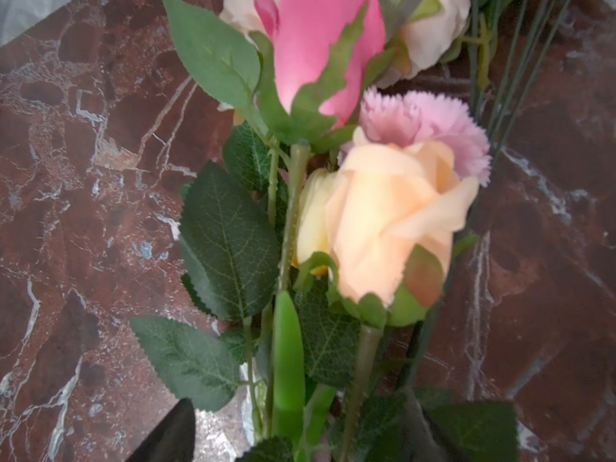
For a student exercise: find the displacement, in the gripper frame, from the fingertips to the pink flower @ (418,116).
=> right: 1.8 inches, then up: 3.0 inches, then forward: 2.3 inches
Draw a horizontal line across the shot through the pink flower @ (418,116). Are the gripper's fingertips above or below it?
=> below
